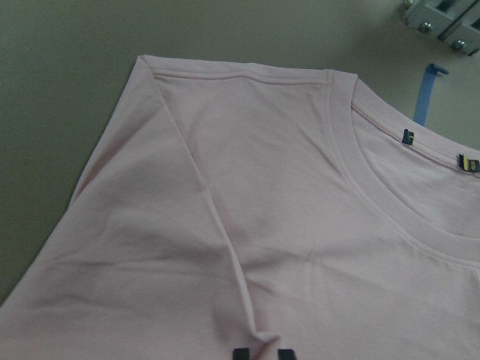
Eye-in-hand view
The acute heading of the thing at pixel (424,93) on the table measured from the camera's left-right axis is 59°.
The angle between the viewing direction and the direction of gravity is 24°.
